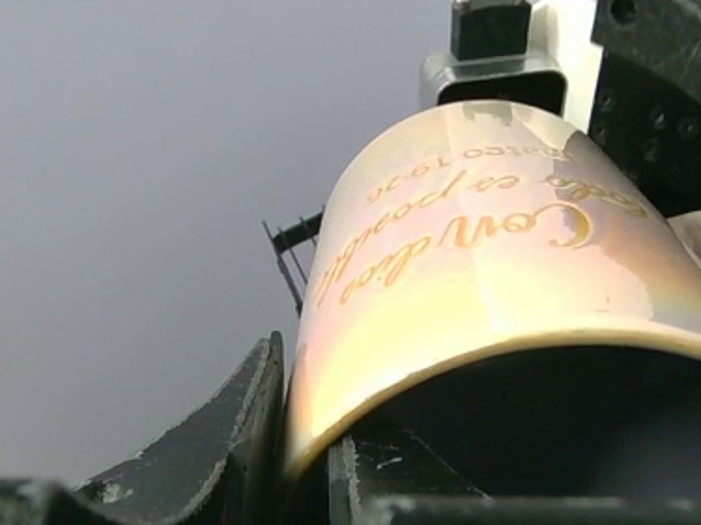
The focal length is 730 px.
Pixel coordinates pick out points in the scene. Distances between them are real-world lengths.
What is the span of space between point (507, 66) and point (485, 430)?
116 mm

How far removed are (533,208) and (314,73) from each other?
68.0 centimetres

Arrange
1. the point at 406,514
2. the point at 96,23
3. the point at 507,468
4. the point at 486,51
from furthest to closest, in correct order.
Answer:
the point at 96,23 → the point at 486,51 → the point at 507,468 → the point at 406,514

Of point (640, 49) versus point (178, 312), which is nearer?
point (640, 49)

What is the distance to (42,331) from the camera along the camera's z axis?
644 millimetres

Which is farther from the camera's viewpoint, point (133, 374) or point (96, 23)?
point (133, 374)

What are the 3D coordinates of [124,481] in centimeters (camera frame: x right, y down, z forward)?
(-2.5, 2.4, 7.9)

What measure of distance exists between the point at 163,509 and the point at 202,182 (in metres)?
0.666

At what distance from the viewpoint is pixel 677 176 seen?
7.76 inches

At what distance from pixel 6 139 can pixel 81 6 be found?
0.133 meters

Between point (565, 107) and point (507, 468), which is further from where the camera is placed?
point (565, 107)

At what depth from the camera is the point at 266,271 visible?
77.0cm

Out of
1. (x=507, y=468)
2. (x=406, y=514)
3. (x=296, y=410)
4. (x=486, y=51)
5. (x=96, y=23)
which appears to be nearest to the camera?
(x=406, y=514)

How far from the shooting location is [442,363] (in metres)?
0.092

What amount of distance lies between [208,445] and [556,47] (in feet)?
0.605

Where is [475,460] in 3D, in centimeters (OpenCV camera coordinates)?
(2.7, 4.4, 16.0)

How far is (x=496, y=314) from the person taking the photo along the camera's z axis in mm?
95

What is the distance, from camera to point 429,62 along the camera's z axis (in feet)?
0.781

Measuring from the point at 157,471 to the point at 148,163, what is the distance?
63.3cm

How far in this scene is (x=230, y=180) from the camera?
0.732 meters

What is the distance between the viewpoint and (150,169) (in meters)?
0.683

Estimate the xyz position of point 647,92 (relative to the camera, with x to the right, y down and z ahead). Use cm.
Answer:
(7.7, -4.4, 19.1)

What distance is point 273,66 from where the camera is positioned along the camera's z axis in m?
0.744
